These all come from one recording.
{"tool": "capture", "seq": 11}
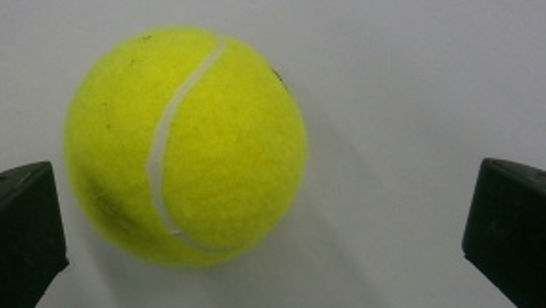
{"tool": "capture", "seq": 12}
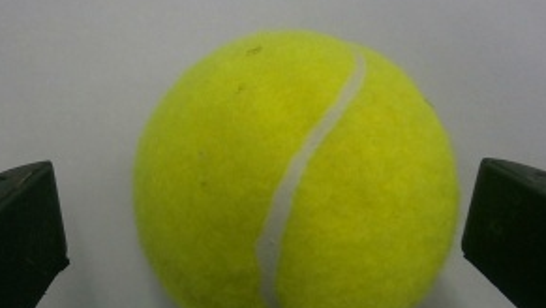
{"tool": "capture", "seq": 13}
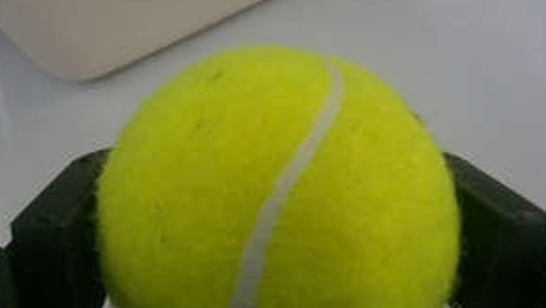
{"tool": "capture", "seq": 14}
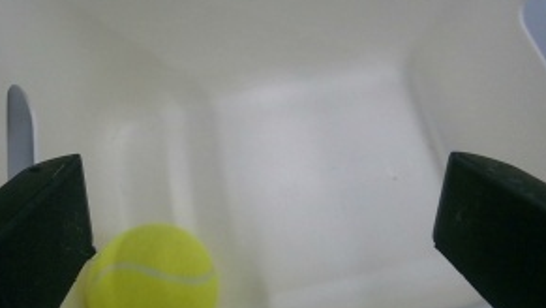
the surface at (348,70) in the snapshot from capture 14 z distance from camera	0.307 m
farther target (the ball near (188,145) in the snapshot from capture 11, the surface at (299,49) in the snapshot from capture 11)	the surface at (299,49) in the snapshot from capture 11
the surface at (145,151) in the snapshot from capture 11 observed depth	0.085 m
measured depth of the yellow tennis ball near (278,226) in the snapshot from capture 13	0.061 m
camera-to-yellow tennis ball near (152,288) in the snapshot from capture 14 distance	0.196 m
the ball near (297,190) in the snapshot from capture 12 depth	0.060 m
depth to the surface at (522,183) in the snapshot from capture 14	0.083 m
